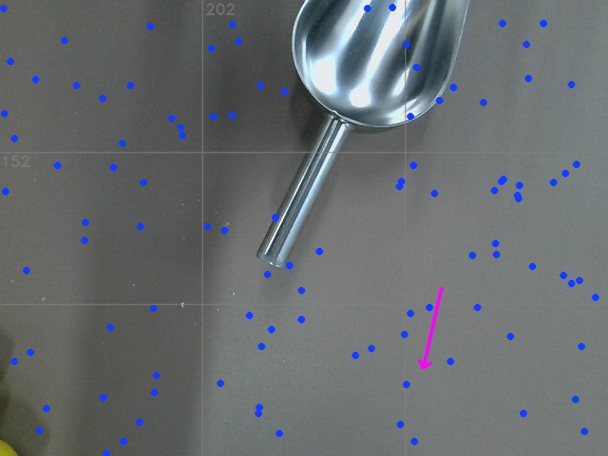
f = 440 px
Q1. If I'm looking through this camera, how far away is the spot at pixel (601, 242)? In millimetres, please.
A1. It's roughly 314 millimeters from the lens.

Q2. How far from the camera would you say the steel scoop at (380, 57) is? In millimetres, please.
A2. The depth is 275 millimeters.

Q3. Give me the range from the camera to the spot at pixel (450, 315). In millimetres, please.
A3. Maybe 316 millimeters.

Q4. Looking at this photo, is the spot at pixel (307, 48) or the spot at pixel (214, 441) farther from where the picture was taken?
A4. The spot at pixel (214, 441), I'd say.

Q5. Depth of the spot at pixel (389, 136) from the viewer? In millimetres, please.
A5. Maybe 304 millimeters.

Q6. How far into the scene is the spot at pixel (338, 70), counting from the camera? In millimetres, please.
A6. About 271 millimeters.

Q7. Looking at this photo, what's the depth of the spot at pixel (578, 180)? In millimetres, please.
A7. It's roughly 309 millimeters from the lens.

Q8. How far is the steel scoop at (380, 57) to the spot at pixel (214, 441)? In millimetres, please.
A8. 291 millimeters

